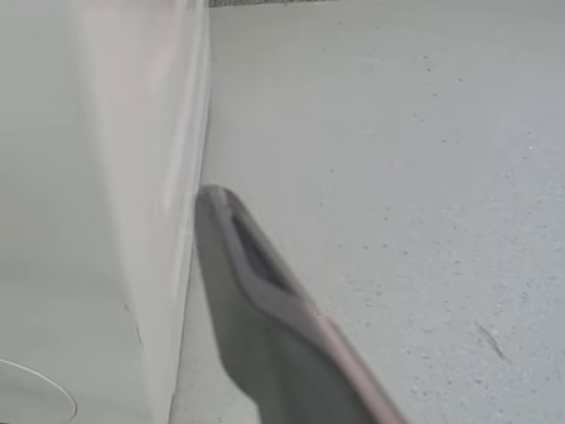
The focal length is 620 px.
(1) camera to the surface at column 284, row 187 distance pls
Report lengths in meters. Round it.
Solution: Approximately 0.69 meters.
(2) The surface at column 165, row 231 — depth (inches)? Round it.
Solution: Around 16 inches.
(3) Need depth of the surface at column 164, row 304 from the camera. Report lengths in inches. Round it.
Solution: It's roughly 16 inches from the lens.
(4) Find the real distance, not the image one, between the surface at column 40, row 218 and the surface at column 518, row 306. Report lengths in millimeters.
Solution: ~469 millimeters
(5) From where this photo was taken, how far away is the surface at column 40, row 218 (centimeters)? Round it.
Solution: Estimated at 26 centimeters.
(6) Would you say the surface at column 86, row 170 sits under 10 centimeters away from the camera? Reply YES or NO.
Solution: NO
